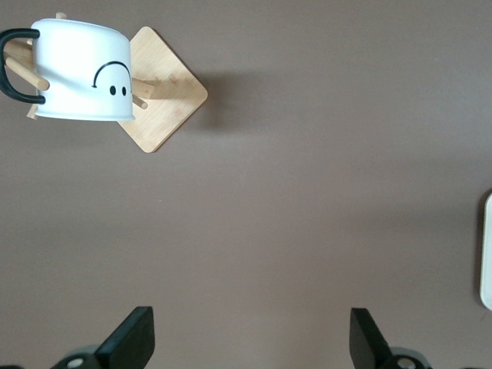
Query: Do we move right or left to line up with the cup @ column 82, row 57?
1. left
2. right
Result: 1
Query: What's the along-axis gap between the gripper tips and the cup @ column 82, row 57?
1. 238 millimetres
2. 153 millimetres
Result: 2
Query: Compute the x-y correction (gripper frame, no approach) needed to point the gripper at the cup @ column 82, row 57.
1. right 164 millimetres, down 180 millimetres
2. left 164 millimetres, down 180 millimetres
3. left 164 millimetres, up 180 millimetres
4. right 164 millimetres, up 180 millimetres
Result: 3
